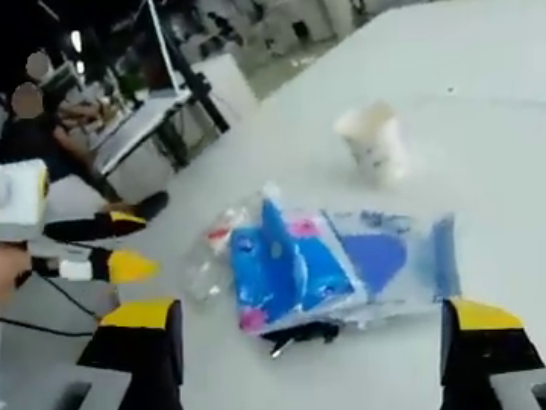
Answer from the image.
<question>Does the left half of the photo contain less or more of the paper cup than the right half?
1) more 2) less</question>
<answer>2</answer>
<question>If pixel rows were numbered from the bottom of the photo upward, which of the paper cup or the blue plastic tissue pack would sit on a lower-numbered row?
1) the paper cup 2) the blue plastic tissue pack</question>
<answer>2</answer>
